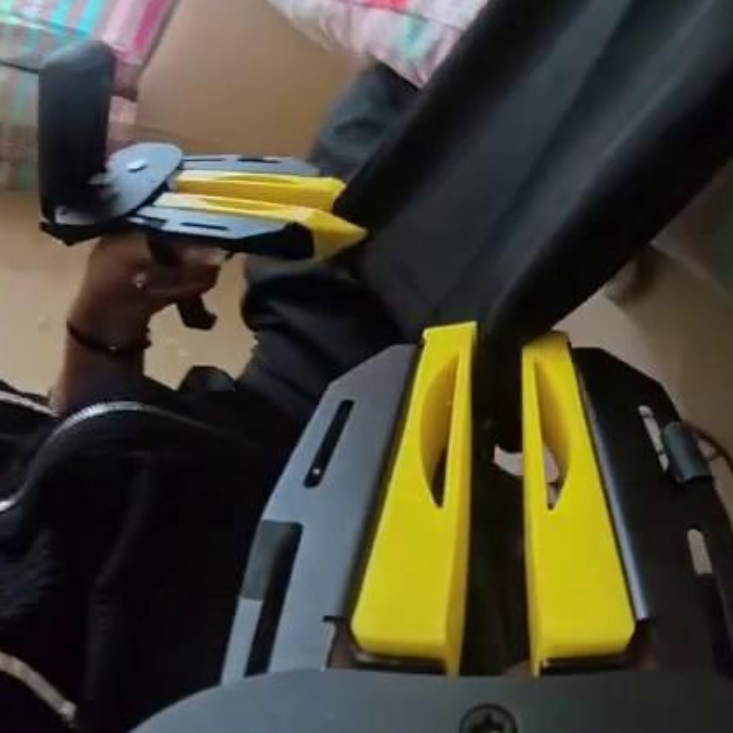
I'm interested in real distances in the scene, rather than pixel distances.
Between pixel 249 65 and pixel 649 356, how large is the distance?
120.7cm

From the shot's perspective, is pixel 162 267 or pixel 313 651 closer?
pixel 313 651

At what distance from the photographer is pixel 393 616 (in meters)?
0.064

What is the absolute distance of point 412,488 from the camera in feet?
0.265

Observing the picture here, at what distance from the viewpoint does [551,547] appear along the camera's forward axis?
67mm

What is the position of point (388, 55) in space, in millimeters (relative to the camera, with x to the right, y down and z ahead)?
(7, -272, 385)

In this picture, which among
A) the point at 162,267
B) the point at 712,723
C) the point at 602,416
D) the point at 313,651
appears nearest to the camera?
the point at 712,723

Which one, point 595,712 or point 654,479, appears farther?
point 654,479

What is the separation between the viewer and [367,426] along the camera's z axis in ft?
0.306

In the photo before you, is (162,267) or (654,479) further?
(162,267)

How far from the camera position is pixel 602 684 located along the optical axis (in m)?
0.045

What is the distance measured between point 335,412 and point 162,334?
101.3 centimetres

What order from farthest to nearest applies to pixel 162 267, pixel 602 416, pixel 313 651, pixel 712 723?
pixel 162 267, pixel 602 416, pixel 313 651, pixel 712 723

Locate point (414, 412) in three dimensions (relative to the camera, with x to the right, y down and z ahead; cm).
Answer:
(0.9, 0.9, 9.5)

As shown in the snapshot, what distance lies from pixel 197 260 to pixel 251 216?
0.158ft

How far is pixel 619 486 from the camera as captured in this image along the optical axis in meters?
0.072

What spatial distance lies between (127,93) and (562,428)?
1.214 meters

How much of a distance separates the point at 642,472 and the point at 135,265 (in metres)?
0.279

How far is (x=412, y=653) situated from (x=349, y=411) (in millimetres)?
51

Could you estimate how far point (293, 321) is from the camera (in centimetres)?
37.5

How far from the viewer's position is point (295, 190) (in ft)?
0.839

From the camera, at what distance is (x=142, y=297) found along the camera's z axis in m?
0.291

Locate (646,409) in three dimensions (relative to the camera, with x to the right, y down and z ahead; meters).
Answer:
(0.054, 0.009, 0.085)
